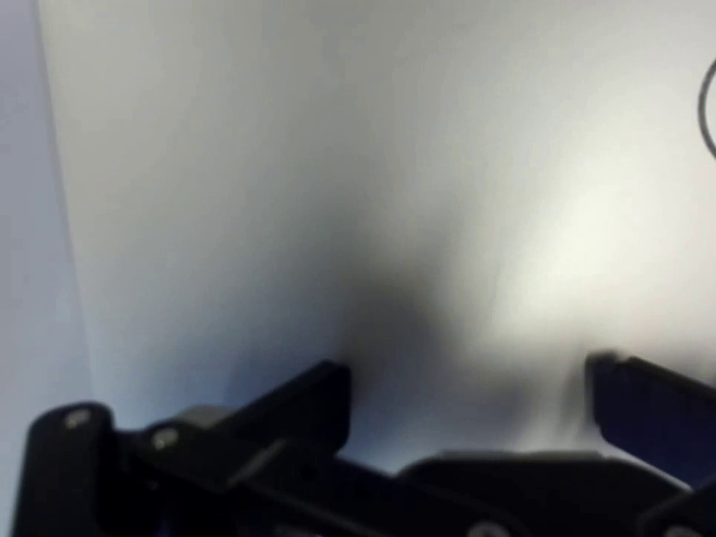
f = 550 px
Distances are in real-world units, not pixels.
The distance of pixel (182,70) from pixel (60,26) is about 1.3 in.
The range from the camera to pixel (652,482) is 3.1 in.
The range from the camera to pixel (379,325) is 5.7 in.
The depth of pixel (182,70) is 5.4 in.
